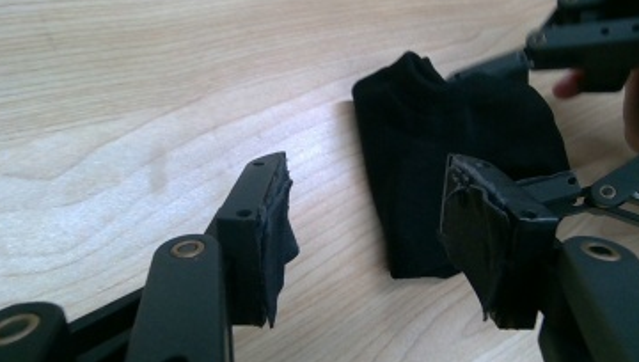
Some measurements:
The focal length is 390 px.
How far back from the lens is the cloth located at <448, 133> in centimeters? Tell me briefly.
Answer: About 16.8 centimetres.
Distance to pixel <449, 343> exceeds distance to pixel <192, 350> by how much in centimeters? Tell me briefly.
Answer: 10.6 centimetres.
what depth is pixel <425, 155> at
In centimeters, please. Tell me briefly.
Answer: Around 16.4 centimetres.
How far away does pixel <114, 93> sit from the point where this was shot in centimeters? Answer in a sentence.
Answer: I'd say 14.1 centimetres.
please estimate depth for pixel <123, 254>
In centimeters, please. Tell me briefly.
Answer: 12.7 centimetres or so.
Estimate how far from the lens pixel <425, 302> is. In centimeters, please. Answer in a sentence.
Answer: I'd say 15.8 centimetres.
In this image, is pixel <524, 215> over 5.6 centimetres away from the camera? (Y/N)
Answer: Y
